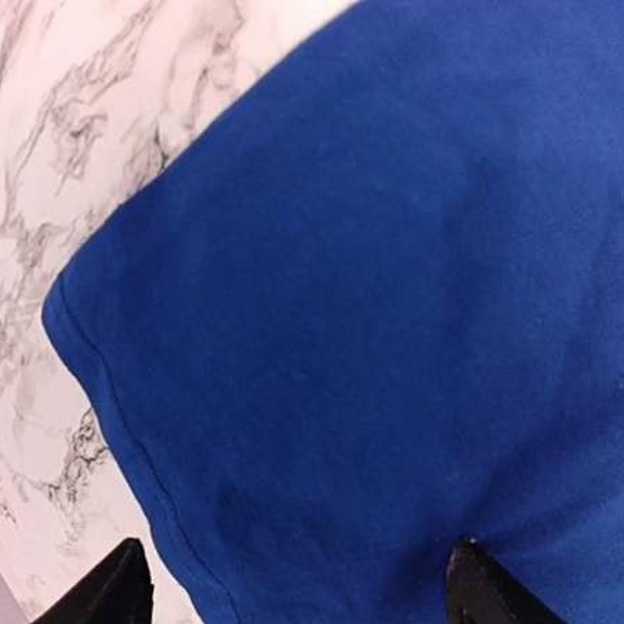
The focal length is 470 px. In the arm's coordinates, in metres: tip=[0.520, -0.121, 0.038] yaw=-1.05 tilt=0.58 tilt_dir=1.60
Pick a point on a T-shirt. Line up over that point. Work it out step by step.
T-shirt: at (439, 304)
Spot straight below the gripper: (326, 536)
Gap right in the image ~ 0.022 m
Gap up in the image ~ 0.057 m
Image right, in the arm's axes = (cos(yaw), sin(yaw)) = (cos(-1.05), sin(-1.05)) = (0.498, -0.867)
Image up, in the arm's axes = (-sin(yaw), cos(yaw)) = (0.867, 0.498)
Move = gap right * image right + gap up * image up = 0.022 * (0.498, -0.867) + 0.057 * (0.867, 0.498) = (0.060, 0.009) m
Target = tip + move = (0.520, -0.121) + (0.060, 0.009) = (0.580, -0.112) m
Length of the move = sqrt(0.060**2 + 0.009**2) = 0.061 m
Lined up before the move (within 0.02 m)? 0.061 >= 0.02, so no
